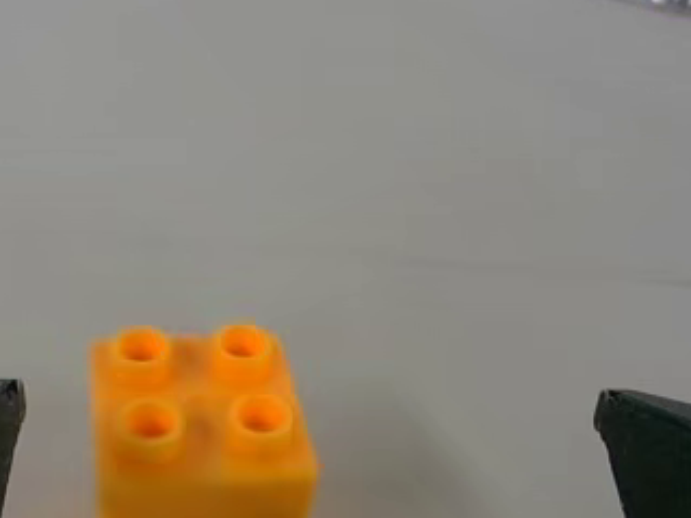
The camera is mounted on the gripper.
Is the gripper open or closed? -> The gripper is open.
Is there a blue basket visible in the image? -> No, there is not.
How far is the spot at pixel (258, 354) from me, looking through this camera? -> 0.137 m.
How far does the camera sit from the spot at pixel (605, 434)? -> 0.103 m.
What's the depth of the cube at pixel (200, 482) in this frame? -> 0.118 m.
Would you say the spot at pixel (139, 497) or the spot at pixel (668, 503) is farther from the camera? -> The spot at pixel (139, 497).
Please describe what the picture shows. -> The picture shows an orange toy brick with four hollow studs on a plain grey surface, with a dark gripper finger at each side and a small part of a shiny object at the top right corner.
